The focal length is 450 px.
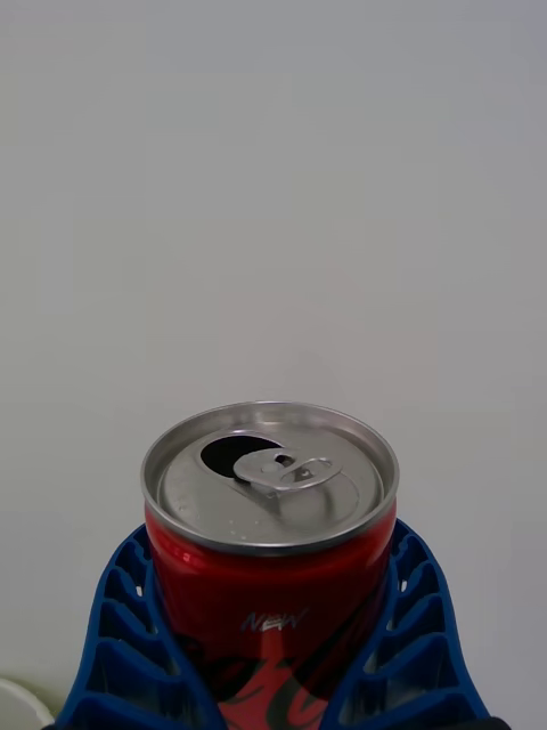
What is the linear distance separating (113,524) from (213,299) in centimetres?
14.8

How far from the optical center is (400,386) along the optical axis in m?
0.229

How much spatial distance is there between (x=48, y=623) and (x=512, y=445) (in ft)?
1.008

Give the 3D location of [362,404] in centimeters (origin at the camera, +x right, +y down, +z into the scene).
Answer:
(4.9, 1.9, 23.3)

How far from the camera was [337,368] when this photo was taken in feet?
0.752

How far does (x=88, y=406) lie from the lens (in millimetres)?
246

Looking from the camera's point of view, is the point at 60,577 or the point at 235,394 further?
the point at 60,577

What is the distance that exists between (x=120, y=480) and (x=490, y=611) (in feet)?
0.755

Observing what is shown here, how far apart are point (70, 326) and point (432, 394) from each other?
19.2 cm

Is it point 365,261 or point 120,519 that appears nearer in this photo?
point 365,261

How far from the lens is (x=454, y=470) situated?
9.40 inches

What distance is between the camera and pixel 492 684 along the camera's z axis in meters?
0.276

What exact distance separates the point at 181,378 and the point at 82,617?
0.183 meters

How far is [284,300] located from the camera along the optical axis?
0.732ft

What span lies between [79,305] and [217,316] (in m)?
0.073

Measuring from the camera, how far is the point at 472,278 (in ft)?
0.699

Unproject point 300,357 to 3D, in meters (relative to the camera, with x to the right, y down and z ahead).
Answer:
(0.016, -0.005, 0.229)

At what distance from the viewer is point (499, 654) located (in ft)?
0.882

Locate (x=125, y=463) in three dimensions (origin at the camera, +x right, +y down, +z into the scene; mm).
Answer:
(-81, 54, 254)

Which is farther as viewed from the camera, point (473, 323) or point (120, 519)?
point (120, 519)

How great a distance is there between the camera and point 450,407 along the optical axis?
0.230m
